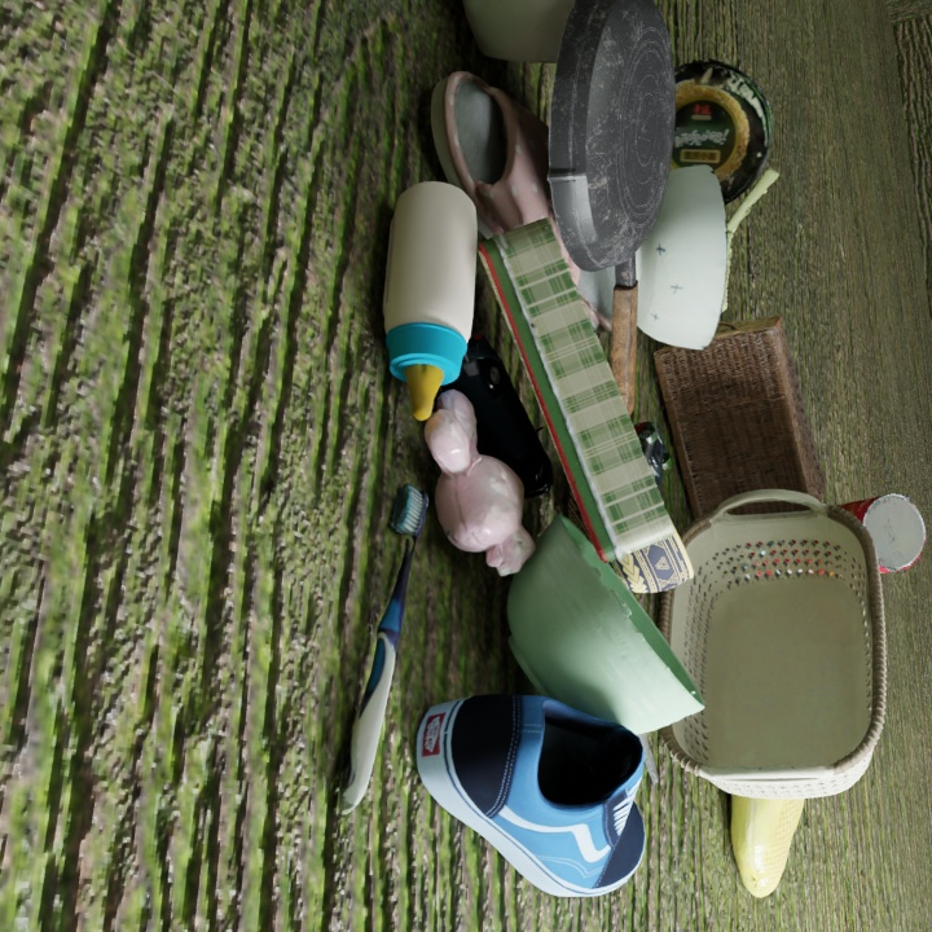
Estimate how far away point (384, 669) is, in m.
0.610
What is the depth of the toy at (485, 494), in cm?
69.8
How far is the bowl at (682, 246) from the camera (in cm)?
99.9
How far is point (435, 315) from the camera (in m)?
0.657
